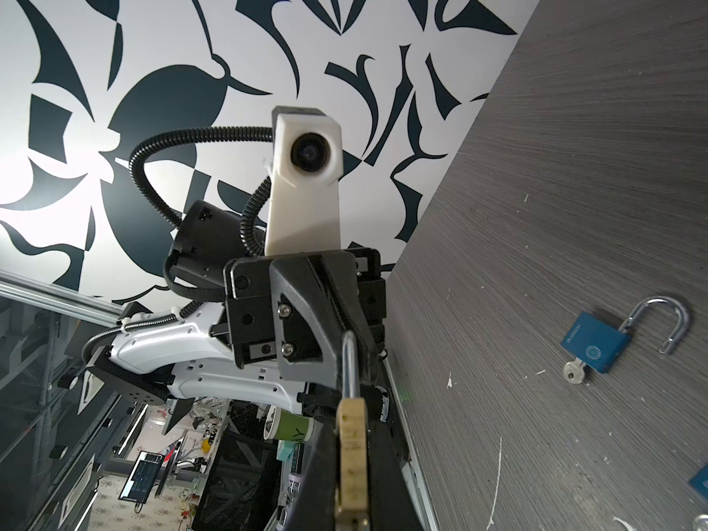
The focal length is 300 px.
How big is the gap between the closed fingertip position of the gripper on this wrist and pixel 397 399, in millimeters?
430

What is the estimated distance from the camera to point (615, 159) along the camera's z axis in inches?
11.67

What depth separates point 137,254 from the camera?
669 millimetres

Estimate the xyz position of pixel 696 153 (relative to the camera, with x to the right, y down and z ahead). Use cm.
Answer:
(27.2, -8.3, 23.9)

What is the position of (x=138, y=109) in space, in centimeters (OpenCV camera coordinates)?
(-40.2, -27.4, 55.7)

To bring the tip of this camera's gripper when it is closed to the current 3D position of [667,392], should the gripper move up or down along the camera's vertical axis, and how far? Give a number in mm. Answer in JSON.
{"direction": "down", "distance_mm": 30}

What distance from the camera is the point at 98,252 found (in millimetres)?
657

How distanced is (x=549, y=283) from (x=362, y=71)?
49.9 cm

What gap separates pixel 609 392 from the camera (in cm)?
23.5

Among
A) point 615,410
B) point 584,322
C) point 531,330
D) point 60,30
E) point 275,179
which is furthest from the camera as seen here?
point 60,30

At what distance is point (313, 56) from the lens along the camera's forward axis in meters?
0.564

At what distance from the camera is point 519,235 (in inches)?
14.74

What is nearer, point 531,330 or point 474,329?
point 531,330

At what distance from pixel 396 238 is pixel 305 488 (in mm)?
691

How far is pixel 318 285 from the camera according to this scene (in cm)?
14.6

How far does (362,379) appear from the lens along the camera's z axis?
4.60 inches

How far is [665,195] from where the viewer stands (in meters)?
0.248

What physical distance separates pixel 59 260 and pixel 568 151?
3.148 ft

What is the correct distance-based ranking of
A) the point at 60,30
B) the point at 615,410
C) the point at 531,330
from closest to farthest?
the point at 615,410
the point at 531,330
the point at 60,30

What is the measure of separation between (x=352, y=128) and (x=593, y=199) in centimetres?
45.3

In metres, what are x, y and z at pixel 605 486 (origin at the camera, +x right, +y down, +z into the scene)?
(0.185, 0.152, 0.217)

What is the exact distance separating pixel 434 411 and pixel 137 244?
2.243ft

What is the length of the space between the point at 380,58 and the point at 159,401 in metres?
0.667

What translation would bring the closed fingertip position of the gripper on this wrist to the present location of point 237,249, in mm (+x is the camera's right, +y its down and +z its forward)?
(-92, -63, 145)

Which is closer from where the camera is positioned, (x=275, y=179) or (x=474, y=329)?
(x=275, y=179)

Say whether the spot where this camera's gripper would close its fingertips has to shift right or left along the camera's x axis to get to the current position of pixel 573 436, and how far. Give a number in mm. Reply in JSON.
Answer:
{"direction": "right", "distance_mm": 184}

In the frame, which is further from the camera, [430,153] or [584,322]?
[430,153]
